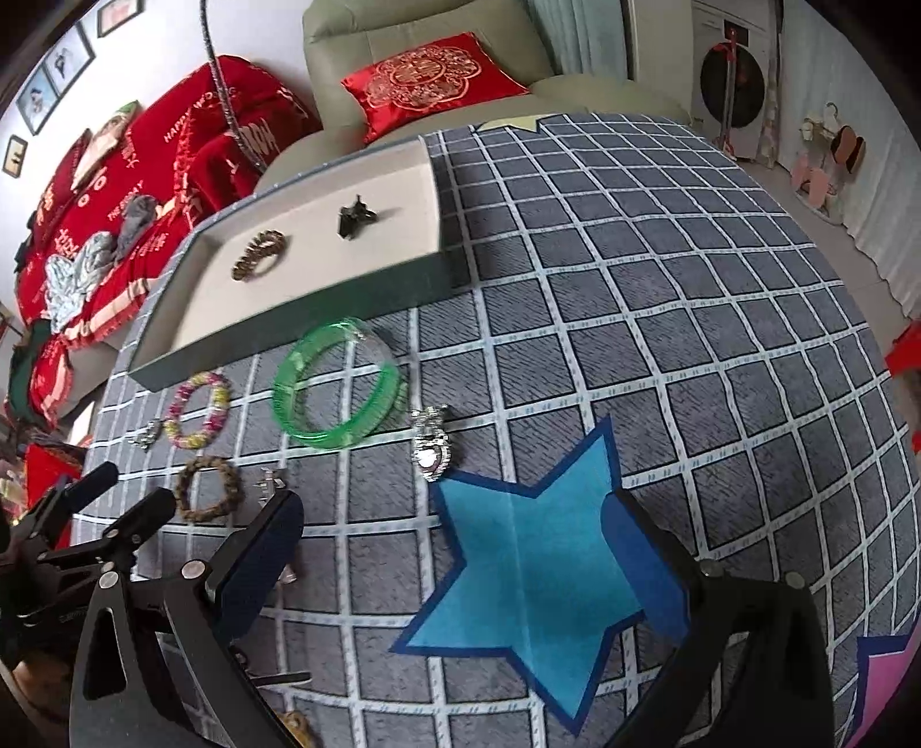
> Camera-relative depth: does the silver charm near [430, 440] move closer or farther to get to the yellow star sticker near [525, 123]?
Farther.
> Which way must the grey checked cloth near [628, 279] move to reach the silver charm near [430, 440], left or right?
Left.
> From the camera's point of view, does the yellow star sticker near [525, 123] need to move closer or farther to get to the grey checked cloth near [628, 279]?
Closer.
